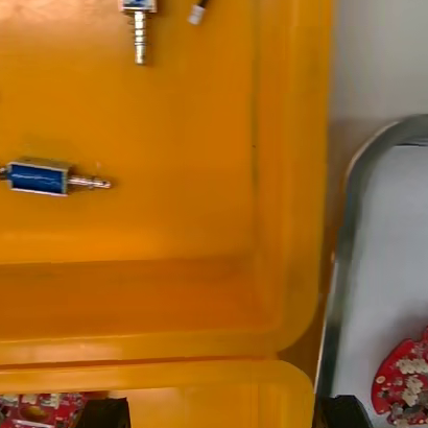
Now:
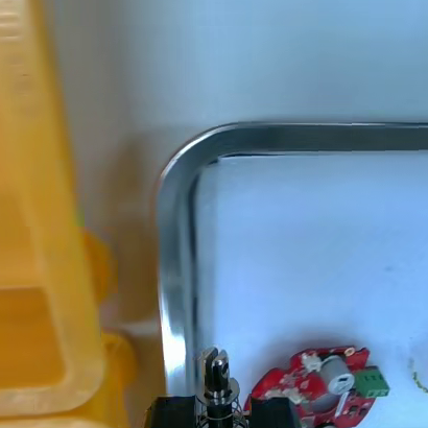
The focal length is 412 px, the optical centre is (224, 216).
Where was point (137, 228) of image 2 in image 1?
hidden
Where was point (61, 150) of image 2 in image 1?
[326, 126]
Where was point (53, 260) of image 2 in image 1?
[297, 218]
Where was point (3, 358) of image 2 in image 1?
[209, 310]
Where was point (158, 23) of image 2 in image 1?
[350, 31]
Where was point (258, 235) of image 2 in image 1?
[405, 216]
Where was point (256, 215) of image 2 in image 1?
[406, 198]
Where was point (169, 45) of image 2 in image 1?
[356, 49]
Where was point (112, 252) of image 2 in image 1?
hidden
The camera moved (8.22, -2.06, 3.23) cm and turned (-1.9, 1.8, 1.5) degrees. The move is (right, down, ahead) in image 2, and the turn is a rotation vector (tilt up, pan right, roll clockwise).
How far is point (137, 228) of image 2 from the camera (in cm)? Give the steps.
In image 1: hidden, so can't triangulate
Estimated depth ~ 20.8 cm
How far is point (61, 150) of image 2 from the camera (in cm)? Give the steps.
In image 1: (326, 126)
Lens distortion: small
With the camera's turn undone = (326, 126) rotated by (1.9, -1.8, -1.5) degrees = (311, 110)
Shift in x = 311 - 61 = 250 px
Pixels from centre = 311 - 224 = 87 px
Depth = (focal length * move right - pixels from centre * move ahead) / shift = (412 * 8.22 - 87 * 3.23) / 250 = (3386.64 - 281.01) / 250 = 3105.63 / 250 = 12.4 cm
